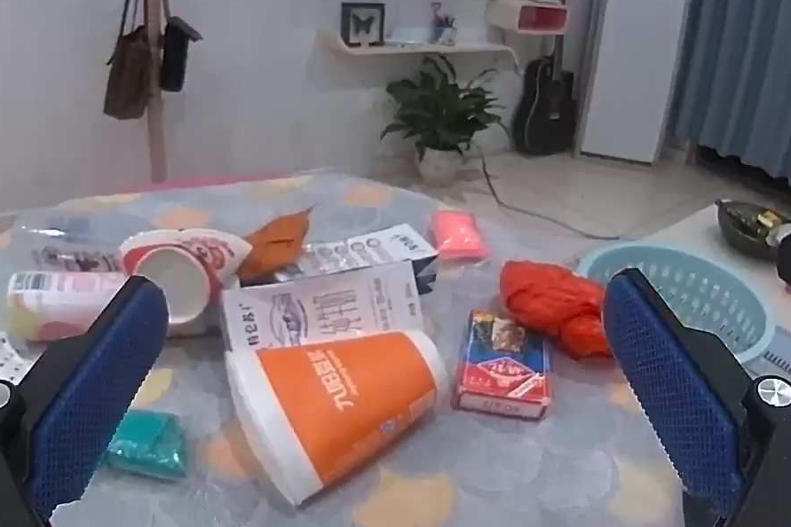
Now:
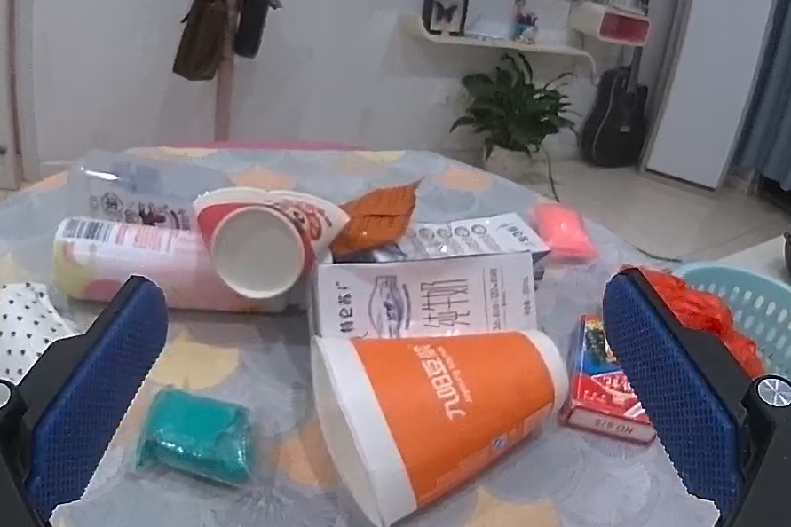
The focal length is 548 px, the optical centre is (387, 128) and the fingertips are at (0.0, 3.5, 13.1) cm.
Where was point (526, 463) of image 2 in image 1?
[423, 443]
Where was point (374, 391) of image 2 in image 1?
[275, 393]
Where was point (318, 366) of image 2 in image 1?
[231, 376]
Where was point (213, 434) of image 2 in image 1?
[150, 439]
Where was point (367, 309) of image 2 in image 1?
[268, 324]
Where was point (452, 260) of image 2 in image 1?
[342, 274]
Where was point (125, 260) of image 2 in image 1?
[68, 303]
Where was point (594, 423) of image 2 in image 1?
[483, 405]
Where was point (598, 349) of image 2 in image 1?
[485, 339]
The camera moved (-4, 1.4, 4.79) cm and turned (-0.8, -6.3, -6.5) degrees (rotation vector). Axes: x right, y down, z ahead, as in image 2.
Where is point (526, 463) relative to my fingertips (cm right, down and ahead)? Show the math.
Match in image 1: (423, 443)
Lens distortion: too large to triangulate
Depth by eye ≈ 23.5 cm
Right of the camera ≈ 7.1 cm
Down from the camera ≈ 17.1 cm
Offset = (right, down, depth) - fingertips = (7.1, 17.1, 23.5) - (0.0, 3.5, 13.1) = (7.1, 13.6, 10.4) cm
Would the fingertips close on that exact spot? no
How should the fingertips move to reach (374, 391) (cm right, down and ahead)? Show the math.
Match in image 1: (275, 393)
Lens distortion: too large to triangulate
Depth by eye ≈ 22.1 cm
Right of the camera ≈ -0.6 cm
Down from the camera ≈ 11.6 cm
Offset = (right, down, depth) - fingertips = (-0.6, 11.6, 22.1) - (0.0, 3.5, 13.1) = (-0.6, 8.1, 9.0) cm
Would the fingertips close on that exact spot? no
